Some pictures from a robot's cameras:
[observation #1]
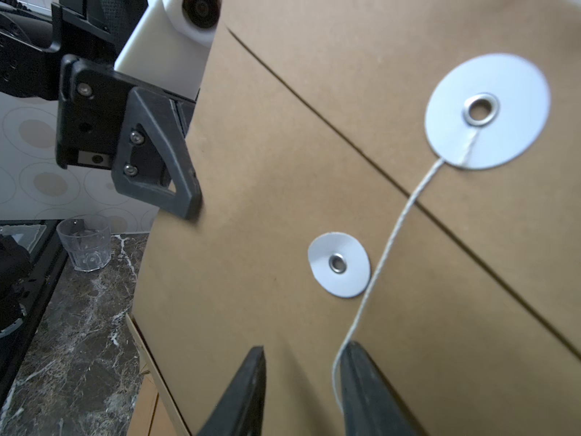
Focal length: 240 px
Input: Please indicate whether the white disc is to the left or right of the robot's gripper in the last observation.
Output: right
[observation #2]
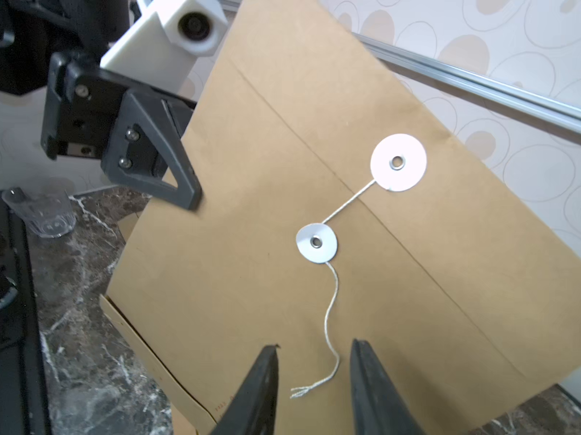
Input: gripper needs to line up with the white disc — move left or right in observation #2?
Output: right
